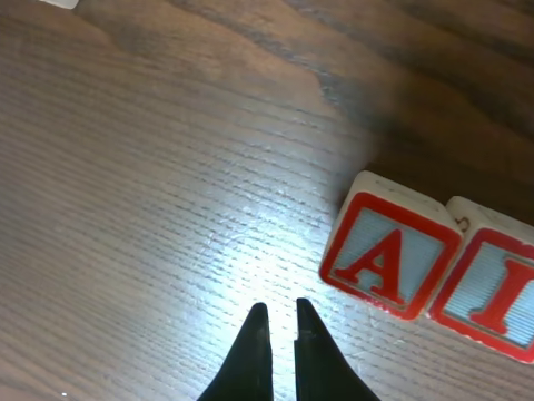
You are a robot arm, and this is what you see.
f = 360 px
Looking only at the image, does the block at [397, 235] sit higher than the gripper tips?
yes
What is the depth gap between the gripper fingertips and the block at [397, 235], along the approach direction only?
0.9 centimeters
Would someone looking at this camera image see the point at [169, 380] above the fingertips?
no
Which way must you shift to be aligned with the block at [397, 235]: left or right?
right
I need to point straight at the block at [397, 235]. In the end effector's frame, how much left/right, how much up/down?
right: 3.3 centimeters / up: 2.4 centimeters
